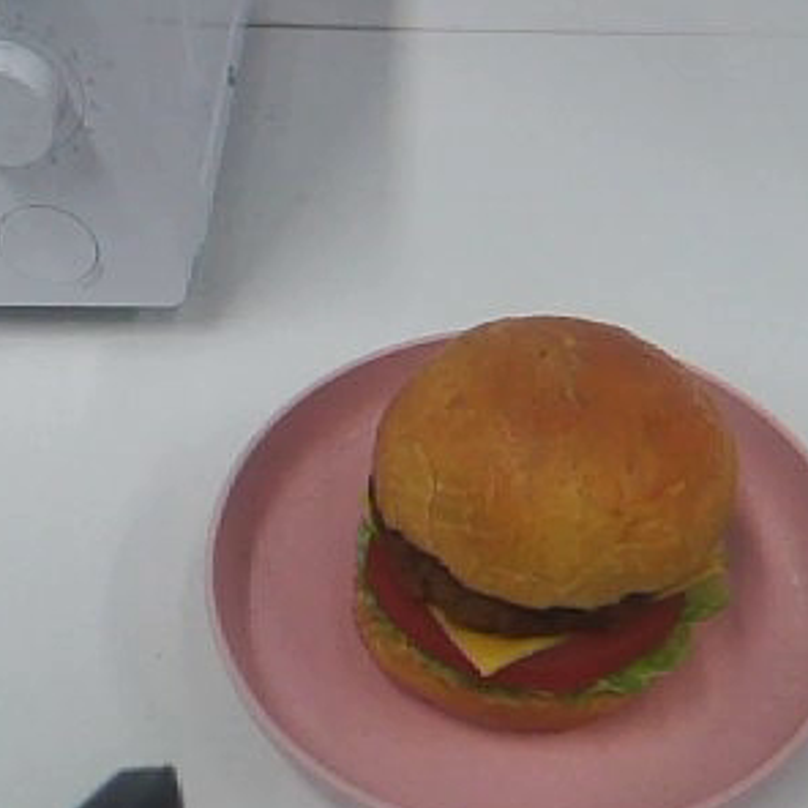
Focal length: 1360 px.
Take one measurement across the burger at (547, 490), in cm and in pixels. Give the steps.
Actual size ≈ 12.1 cm
Edge pixels: (531, 730), (560, 316)
Size in the image = sqrt((560 - 531)^2 + (730 - 316)^2) = 415 px
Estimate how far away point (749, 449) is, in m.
0.47
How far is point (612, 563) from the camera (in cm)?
36.0
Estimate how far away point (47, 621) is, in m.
0.44
